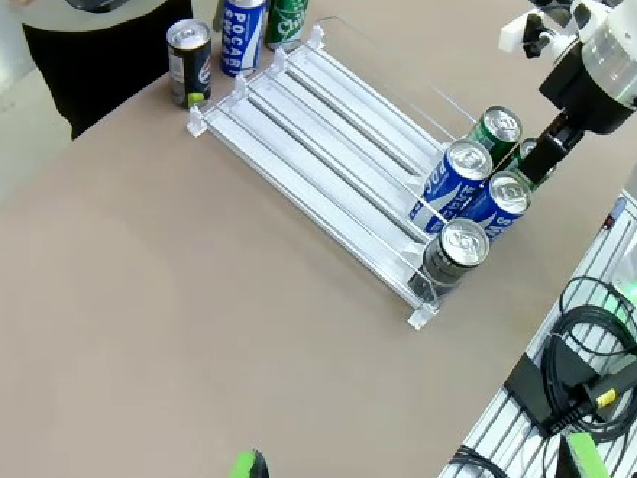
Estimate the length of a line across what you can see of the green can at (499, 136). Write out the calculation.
Real size ≈ 5.1 cm
Edge pixels: (478, 120), (513, 148)
Size in the image = √((513 − 478)² + (148 − 120)²) = 45 px
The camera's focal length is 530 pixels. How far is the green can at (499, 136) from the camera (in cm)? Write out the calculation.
Distance from the camera = focal length × real size ÷ size in the image = 530 × 5.1 ÷ 45 = 60.1 cm
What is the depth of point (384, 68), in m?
0.729
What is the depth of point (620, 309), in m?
0.895
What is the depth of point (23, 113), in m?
1.441
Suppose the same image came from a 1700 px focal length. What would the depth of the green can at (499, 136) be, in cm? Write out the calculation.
Distance from the camera = focal length × real size ÷ size in the image = 1700 × 5.1 ÷ 45 = 192.7 cm
